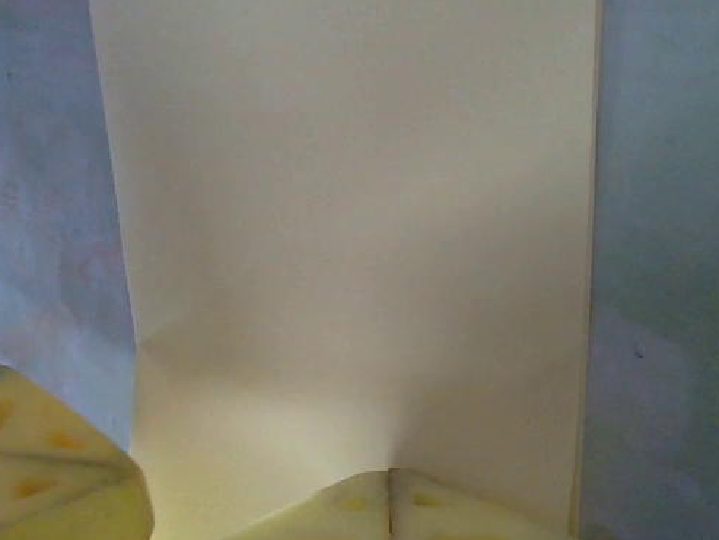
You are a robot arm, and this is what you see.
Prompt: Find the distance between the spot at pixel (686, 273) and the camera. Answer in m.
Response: About 0.058 m.

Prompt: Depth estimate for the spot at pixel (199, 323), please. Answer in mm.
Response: About 120 mm.

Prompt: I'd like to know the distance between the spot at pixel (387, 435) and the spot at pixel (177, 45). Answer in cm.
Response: About 7.7 cm.

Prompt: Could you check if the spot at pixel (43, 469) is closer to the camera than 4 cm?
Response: No.

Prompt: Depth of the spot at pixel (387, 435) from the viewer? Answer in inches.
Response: About 3.6 in.

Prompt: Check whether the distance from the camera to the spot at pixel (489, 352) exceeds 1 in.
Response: Yes.

